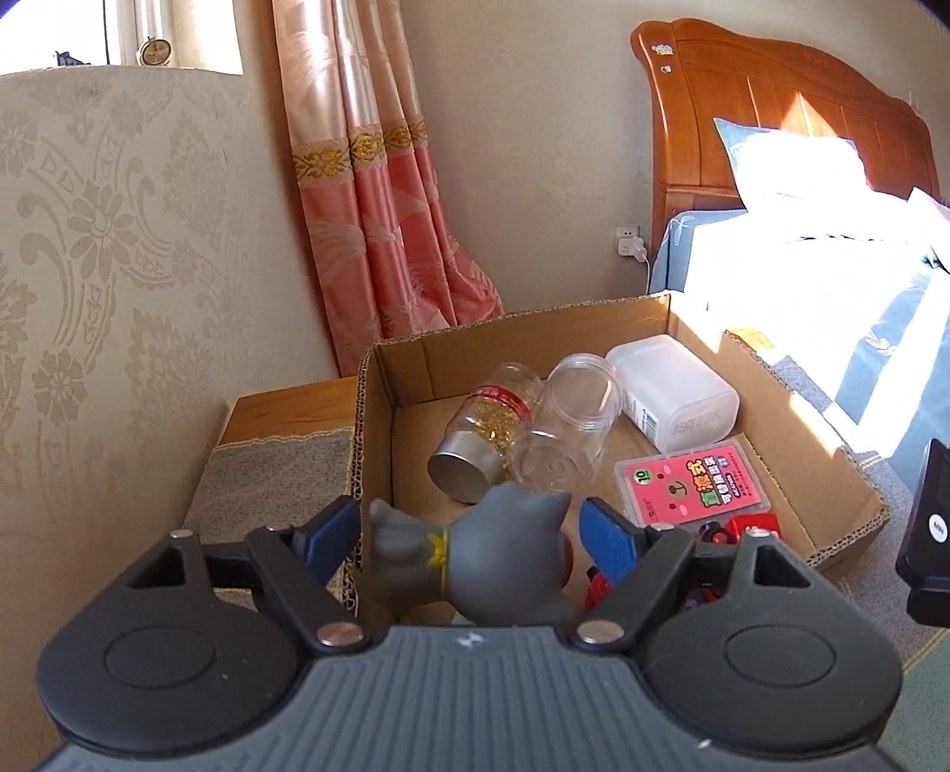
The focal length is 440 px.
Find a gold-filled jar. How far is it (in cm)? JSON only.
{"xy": [487, 434], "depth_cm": 25.3}
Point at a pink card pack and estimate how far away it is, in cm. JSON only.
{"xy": [695, 484], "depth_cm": 23.1}
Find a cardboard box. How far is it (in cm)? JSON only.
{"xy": [844, 481], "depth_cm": 16.9}
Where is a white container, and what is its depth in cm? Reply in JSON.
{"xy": [671, 398], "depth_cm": 25.6}
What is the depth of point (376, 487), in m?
0.239
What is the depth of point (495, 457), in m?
0.247
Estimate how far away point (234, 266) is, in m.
0.461
